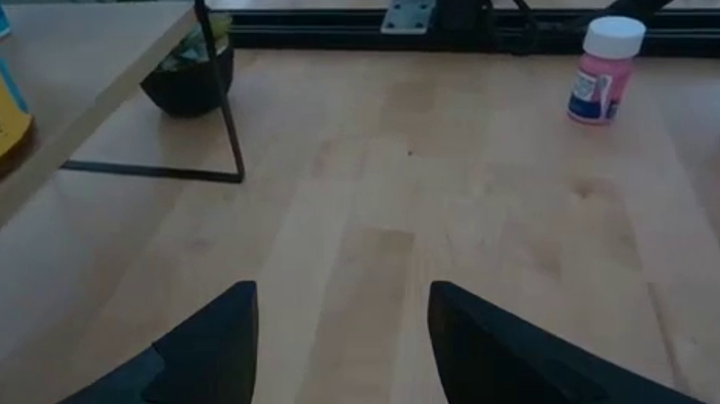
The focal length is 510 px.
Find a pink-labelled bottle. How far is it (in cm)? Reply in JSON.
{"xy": [614, 36], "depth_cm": 37.4}
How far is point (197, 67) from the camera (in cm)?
45.3
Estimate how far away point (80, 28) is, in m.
0.305
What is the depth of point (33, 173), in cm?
20.2
